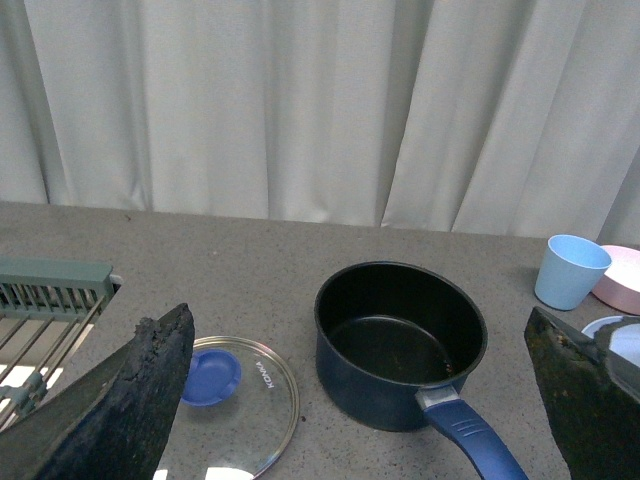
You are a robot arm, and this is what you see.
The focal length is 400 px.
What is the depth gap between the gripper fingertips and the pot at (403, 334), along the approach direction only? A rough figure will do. 11 in.
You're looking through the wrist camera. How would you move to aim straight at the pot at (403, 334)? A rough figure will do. 4 in to the right and 11 in down.
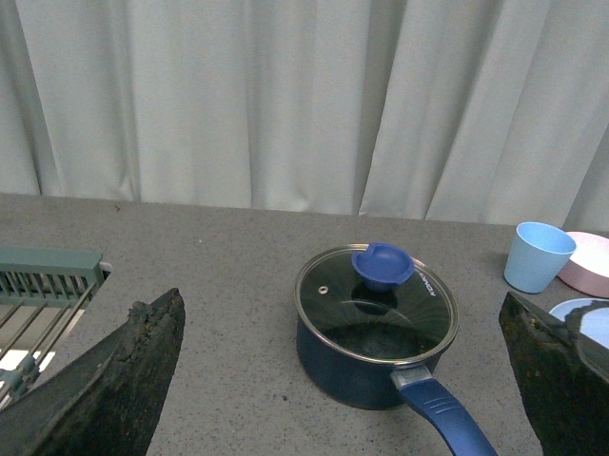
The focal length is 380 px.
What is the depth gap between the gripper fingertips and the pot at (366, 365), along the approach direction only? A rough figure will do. 6 in.
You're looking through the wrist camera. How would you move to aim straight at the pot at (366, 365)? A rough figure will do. 2 in to the right and 8 in down.
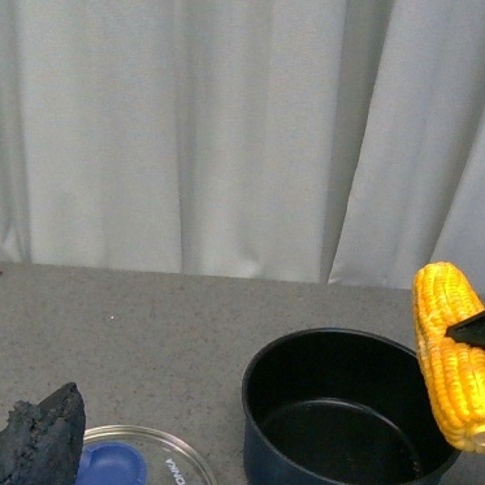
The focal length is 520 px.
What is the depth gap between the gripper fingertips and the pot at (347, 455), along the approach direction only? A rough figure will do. 10 in.
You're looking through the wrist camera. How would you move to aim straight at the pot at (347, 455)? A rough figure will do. 3 in to the right and 11 in down.
